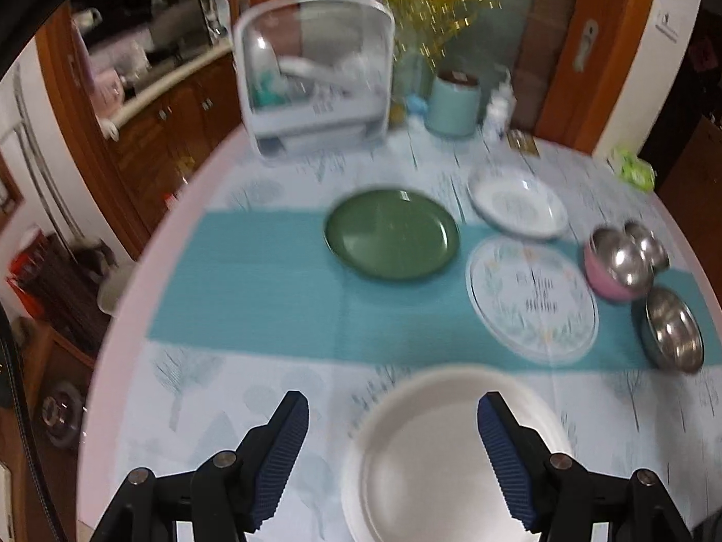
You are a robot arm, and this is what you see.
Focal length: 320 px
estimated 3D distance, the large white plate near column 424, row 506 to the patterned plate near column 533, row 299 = 27.9 cm
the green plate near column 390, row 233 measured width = 17.1 cm
